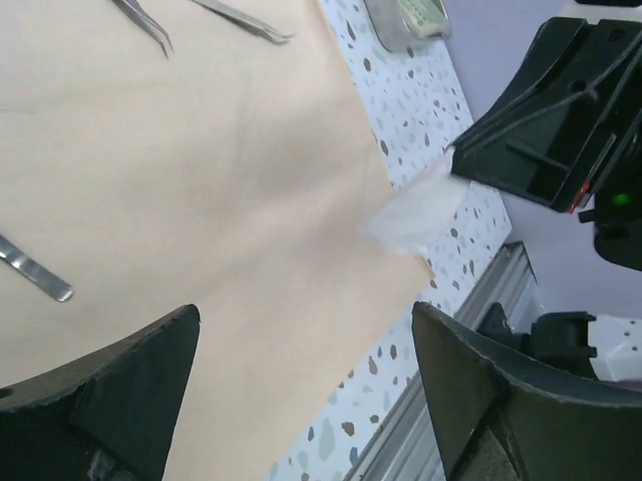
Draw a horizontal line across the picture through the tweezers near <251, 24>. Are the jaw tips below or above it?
Below
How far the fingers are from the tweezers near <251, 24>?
About 0.320 metres
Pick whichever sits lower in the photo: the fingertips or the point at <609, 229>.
The fingertips
